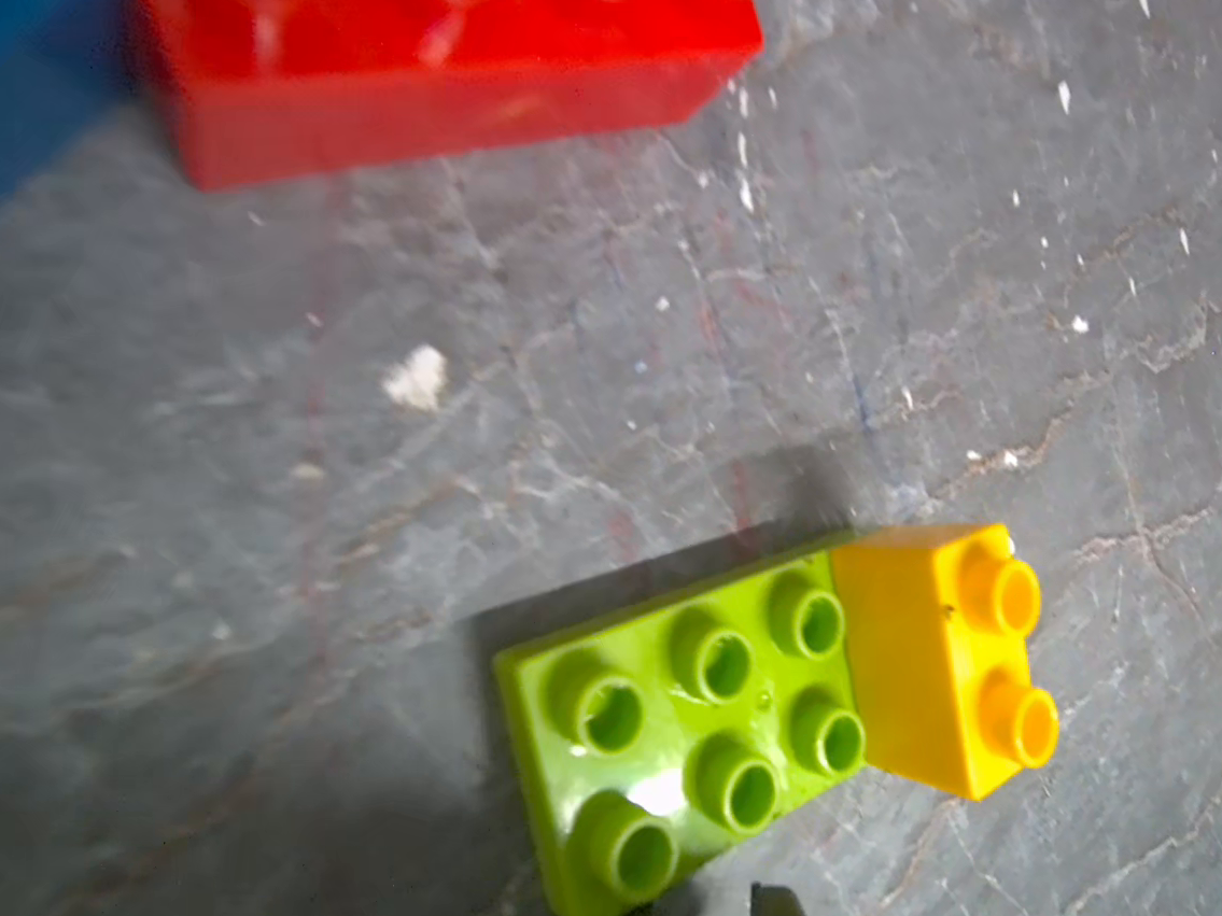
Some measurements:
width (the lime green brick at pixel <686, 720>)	0.031 m
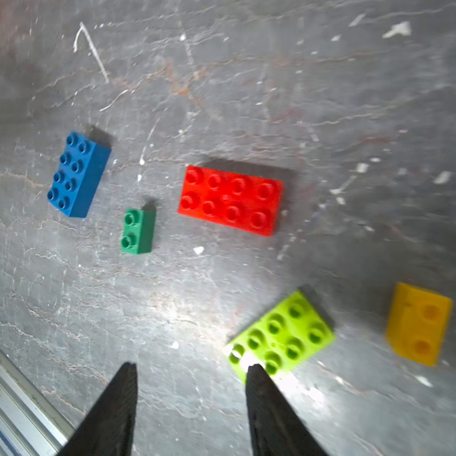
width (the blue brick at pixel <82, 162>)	0.037 m
